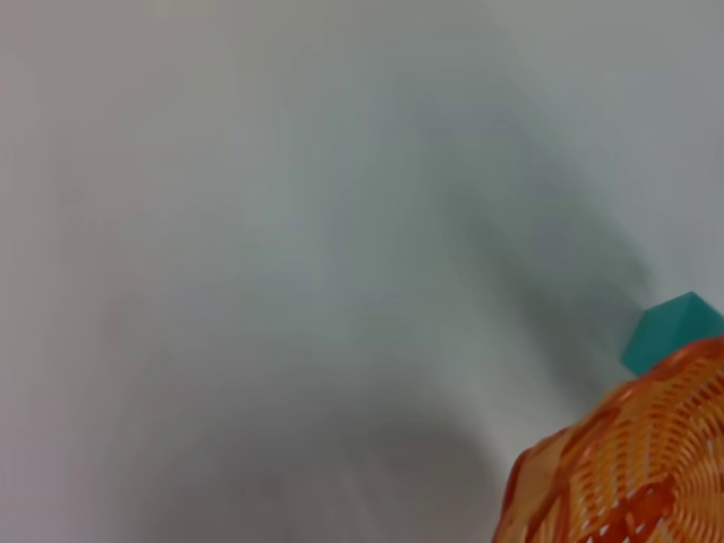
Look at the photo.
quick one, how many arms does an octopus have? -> Eight
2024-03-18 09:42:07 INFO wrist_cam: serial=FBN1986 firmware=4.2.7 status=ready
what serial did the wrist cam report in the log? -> FBN1986
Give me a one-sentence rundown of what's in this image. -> A mostly bare pale grey surface with soft shadows, with part of an orange woven basket and a teal block at the lower right.
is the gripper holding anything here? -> Can't tell, no gripper fingers in view
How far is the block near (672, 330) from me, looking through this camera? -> Roughly 32.2 centimeters.
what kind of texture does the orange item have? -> It has a woven, wicker-like texture.
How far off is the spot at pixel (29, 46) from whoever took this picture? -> Looks like 30.5 centimeters.
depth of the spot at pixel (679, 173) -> Looks like 35.8 centimeters.
